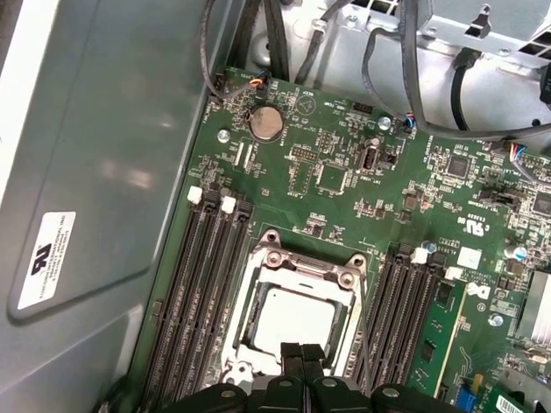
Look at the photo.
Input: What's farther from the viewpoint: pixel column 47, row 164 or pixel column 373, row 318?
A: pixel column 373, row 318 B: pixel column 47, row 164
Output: A
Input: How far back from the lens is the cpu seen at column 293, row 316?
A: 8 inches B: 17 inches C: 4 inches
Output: A
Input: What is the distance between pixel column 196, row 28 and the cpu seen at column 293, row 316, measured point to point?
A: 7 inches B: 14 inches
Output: A
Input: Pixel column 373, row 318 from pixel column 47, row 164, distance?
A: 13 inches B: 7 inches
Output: B
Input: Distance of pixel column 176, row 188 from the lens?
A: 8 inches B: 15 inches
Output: A
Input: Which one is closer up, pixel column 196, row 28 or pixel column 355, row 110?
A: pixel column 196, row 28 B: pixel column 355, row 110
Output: A
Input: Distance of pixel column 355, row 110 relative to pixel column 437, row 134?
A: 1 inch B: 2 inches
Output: B
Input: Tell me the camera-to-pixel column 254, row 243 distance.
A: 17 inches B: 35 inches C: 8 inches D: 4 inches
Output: C
